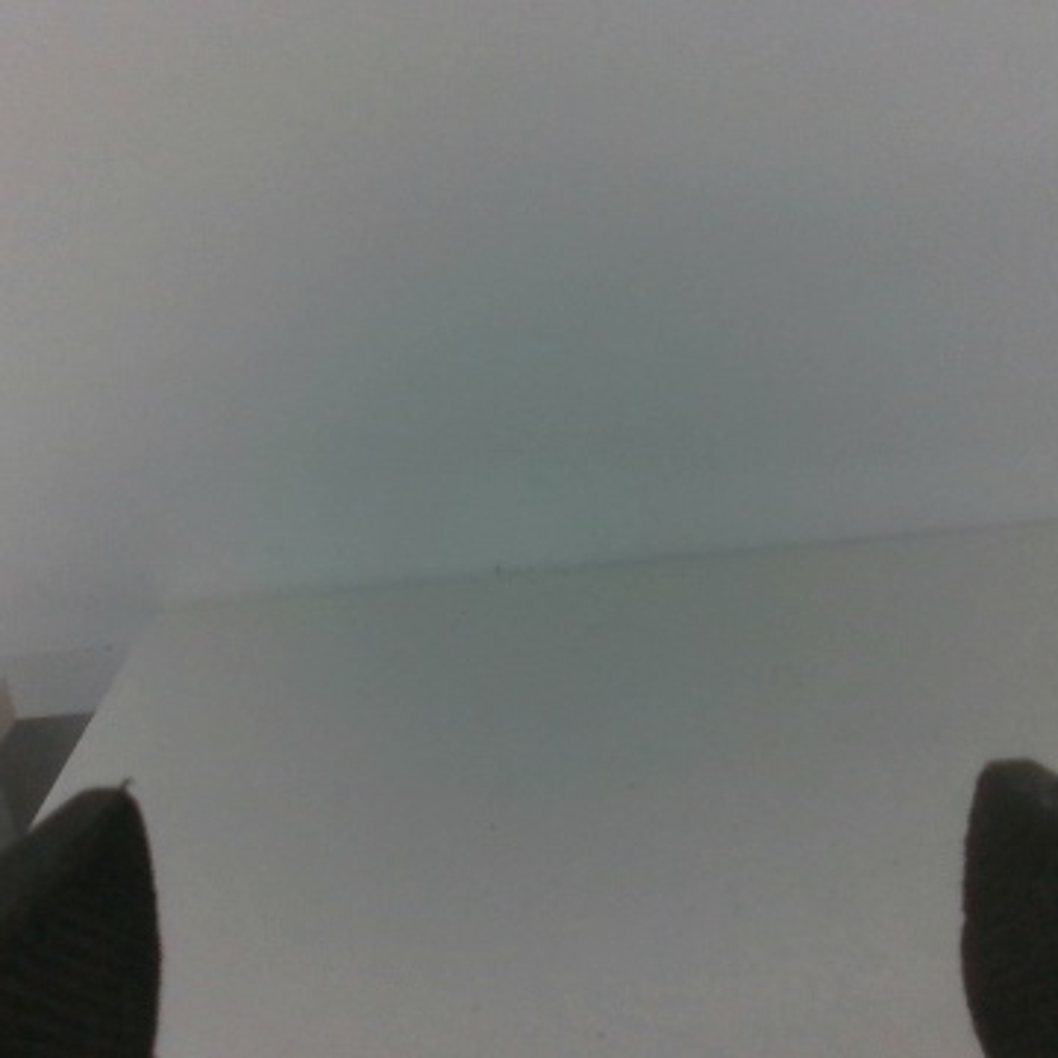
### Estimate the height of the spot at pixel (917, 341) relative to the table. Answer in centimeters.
9.6

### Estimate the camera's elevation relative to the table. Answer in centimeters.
27.7

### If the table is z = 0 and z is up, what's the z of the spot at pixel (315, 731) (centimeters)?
0.0

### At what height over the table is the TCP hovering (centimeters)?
20.4

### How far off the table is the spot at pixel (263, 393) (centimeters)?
10.4

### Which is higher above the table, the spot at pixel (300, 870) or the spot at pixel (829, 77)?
spot at pixel (829, 77)

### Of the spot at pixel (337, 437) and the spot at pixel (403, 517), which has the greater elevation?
spot at pixel (337, 437)

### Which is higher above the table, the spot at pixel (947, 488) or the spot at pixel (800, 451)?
spot at pixel (800, 451)

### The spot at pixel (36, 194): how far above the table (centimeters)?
20.6

